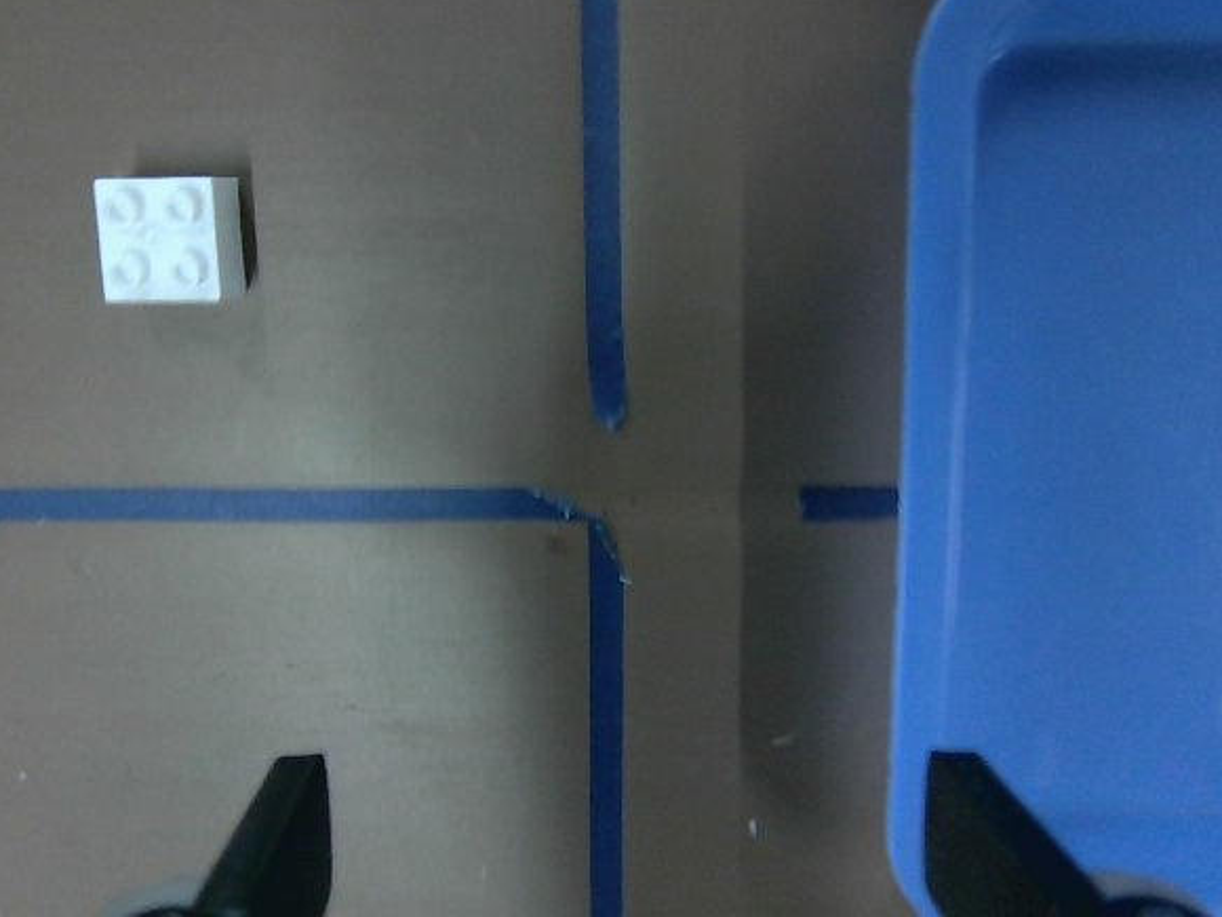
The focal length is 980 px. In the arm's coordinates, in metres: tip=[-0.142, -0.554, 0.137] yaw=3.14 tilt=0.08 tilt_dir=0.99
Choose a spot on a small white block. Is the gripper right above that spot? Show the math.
Small white block: at (167, 232)
Going straight down, the gripper lands at: (619, 533)
Error right in the image ≈ -0.118 m
Error up in the image ≈ 0.089 m
Image right, in the arm's axes = (cos(yaw), sin(yaw)) = (cos(3.14), sin(3.14)) = (-1.000, 0.002)
Image up, in the arm's axes = (-sin(yaw), cos(yaw)) = (-0.002, -1.000)
Move = error right × image right + error up × image up = -0.118 × (-1.000, 0.002) + 0.089 × (-0.002, -1.000) = (0.118, -0.089) m
New position = tip + move = (-0.142, -0.554) + (0.118, -0.089) = (-0.024, -0.643) m
Distance to move = √(0.118² + (-0.089)²) = 0.148 m
Lined up (within 0.02 m)? 0.148 ≥ 0.02, so no
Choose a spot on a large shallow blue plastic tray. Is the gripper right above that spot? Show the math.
Large shallow blue plastic tray: at (1062, 616)
Going straight down, the gripper lands at: (619, 533)
Error right in the image ≈ 0.127 m
Error up in the image ≈ -0.026 m
Image right, in the arm's axes = (cos(yaw), sin(yaw)) = (cos(3.14), sin(3.14)) = (-1.000, 0.002)
Image up, in the arm's axes = (-sin(yaw), cos(yaw)) = (-0.002, -1.000)
Move = error right × image right + error up × image up = 0.127 × (-1.000, 0.002) + (-0.026) × (-0.002, -1.000) = (-0.127, 0.026) m
New position = tip + move = (-0.142, -0.554) + (-0.127, 0.026) = (-0.269, -0.528) m
Distance to move = √((-0.127)² + 0.026²) = 0.130 m
Lined up (within 0.02 m)? 0.130 ≥ 0.02, so no
